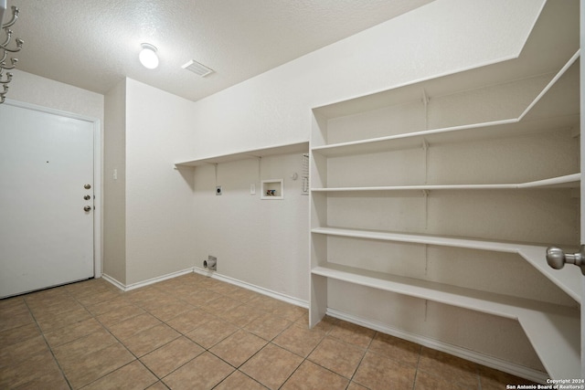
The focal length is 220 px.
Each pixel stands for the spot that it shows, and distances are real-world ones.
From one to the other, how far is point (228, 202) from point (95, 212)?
6.13 ft

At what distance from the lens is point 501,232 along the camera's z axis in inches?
56.9

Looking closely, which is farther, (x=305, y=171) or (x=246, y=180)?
(x=246, y=180)

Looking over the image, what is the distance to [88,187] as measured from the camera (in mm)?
3033

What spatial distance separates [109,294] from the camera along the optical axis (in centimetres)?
257

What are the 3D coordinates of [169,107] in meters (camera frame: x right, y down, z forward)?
(-1.71, -1.22, 3.12)

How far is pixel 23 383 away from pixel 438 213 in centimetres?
292

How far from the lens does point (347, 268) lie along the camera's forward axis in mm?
1967

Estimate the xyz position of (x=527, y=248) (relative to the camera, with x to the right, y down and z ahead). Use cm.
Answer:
(123, 28, 117)

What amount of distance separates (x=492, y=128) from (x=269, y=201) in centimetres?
195

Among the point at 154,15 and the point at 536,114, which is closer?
the point at 536,114

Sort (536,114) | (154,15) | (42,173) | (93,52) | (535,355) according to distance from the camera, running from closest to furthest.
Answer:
(536,114), (535,355), (154,15), (93,52), (42,173)

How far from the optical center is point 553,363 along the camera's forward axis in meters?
0.79

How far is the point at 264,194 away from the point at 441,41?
2049 millimetres

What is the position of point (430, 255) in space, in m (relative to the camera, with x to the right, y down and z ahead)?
(1.02, 0.45, 1.67)

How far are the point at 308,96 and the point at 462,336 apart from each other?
7.69ft

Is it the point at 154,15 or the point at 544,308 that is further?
the point at 154,15

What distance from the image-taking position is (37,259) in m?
2.68

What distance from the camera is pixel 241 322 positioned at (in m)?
2.02

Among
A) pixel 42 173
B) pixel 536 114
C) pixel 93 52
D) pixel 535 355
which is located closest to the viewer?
pixel 536 114

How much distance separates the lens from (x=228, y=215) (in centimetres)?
296

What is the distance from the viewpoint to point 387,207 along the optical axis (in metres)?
1.84

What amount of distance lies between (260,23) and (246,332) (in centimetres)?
261
